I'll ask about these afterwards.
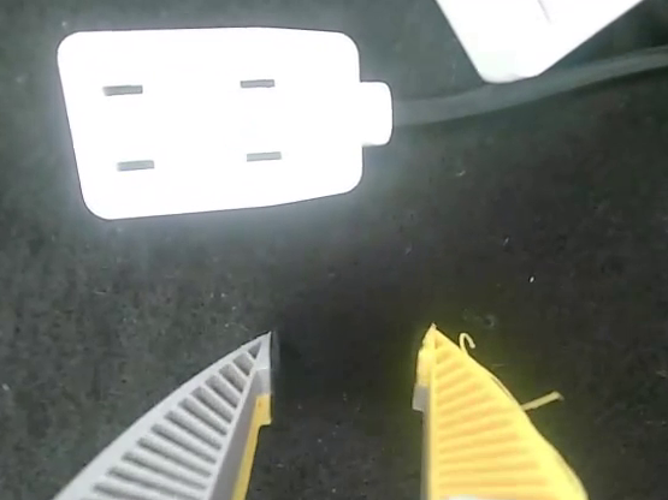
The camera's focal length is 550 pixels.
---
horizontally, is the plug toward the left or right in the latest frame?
left
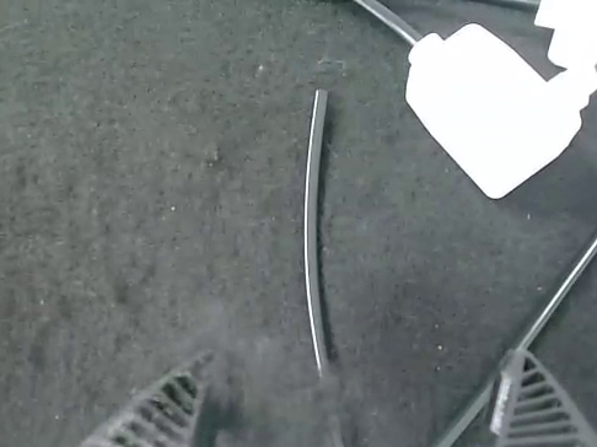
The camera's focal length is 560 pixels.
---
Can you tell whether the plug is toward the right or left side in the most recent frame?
right
